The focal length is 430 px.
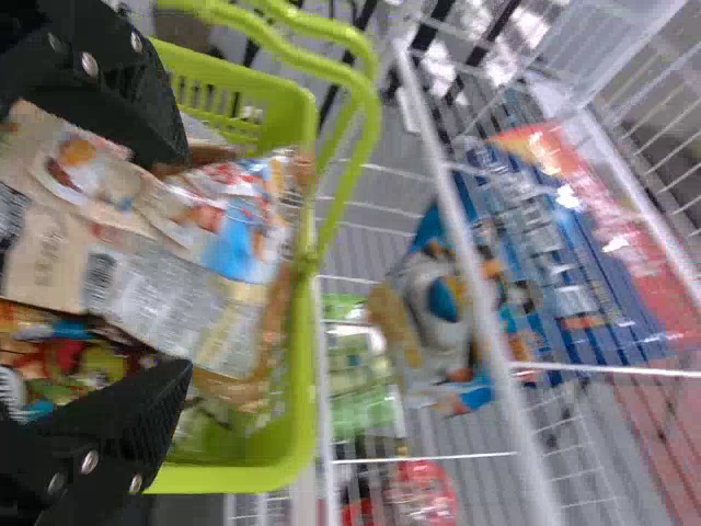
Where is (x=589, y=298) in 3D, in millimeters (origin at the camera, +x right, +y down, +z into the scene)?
(209, 34, 382)

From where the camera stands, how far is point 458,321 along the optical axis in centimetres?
44.3

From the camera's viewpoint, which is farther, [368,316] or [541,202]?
[368,316]

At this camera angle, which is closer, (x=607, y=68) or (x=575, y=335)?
(x=575, y=335)

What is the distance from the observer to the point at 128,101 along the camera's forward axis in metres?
0.108

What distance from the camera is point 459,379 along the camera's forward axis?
1.448 feet

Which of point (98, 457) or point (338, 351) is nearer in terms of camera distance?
point (98, 457)

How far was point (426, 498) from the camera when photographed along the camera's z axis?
505 mm

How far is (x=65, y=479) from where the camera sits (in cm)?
9.6

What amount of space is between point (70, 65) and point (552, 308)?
15.32 inches

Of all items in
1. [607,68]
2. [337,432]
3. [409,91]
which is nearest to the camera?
[409,91]

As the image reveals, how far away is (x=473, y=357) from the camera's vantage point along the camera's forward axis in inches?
16.88

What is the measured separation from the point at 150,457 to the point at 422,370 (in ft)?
1.211

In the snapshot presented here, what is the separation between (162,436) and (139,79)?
10.7cm

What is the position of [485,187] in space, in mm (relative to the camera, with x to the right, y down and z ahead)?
(138, -77, 458)

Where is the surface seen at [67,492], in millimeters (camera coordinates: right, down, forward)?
(-65, 53, 97)

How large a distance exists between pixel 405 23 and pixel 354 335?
51.1 cm

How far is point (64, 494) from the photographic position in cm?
9.6

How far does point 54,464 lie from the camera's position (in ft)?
0.308

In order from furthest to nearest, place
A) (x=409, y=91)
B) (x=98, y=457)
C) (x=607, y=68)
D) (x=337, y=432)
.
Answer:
(x=337, y=432) → (x=607, y=68) → (x=409, y=91) → (x=98, y=457)

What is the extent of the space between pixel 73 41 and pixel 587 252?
0.419m

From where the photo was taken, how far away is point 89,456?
10.4 centimetres

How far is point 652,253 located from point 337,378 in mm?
490
